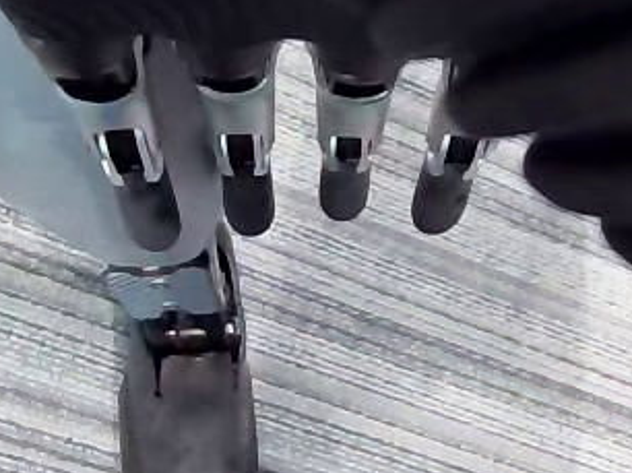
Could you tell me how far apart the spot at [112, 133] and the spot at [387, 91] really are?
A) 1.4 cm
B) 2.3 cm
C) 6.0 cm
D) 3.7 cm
C
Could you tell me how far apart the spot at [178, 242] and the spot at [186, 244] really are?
0.9 cm
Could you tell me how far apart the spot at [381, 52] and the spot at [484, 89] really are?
1.8 cm
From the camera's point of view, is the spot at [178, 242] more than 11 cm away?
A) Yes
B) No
A
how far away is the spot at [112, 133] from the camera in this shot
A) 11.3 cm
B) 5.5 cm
A
